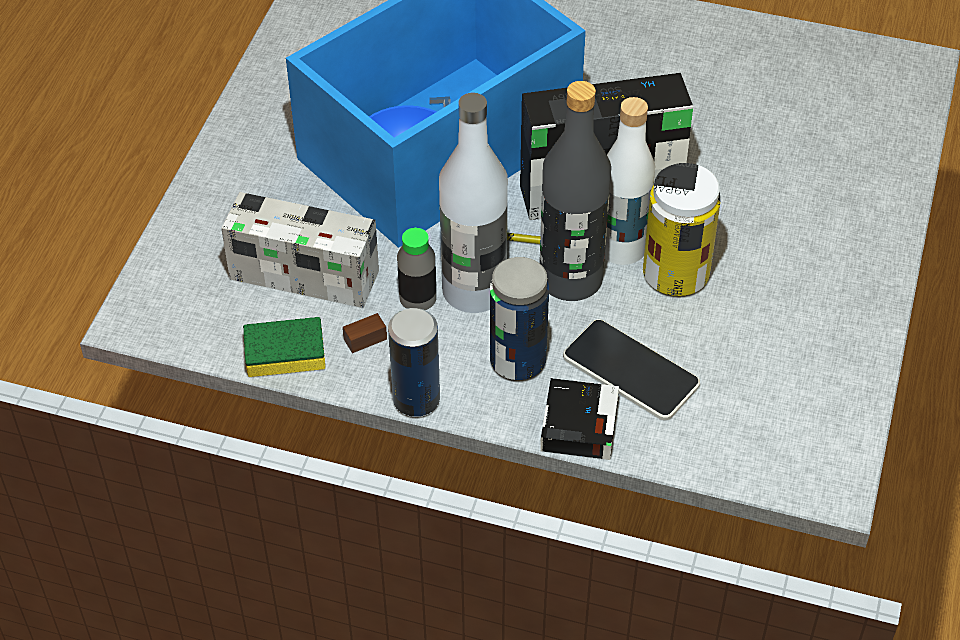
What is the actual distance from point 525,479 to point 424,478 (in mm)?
161

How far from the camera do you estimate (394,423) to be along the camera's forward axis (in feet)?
6.54

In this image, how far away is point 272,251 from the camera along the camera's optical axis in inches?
80.87

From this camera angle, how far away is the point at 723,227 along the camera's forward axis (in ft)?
7.11

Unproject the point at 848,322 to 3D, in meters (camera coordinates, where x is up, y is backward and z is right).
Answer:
(-0.003, -2.073, 0.428)

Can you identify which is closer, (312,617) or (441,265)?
(312,617)

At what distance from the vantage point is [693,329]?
81.37 inches

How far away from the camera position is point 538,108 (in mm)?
2074

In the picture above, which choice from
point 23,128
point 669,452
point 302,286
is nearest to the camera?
point 669,452

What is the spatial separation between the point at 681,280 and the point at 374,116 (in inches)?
17.75

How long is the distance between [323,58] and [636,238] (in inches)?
17.09

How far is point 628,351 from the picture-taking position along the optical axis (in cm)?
203.6

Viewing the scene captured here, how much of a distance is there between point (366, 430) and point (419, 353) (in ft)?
3.38

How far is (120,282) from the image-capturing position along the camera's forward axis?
6.940 feet

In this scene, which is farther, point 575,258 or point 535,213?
point 535,213

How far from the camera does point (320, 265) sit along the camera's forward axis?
2.05 metres

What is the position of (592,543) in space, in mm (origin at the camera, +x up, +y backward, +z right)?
(-179, -1427, 90)
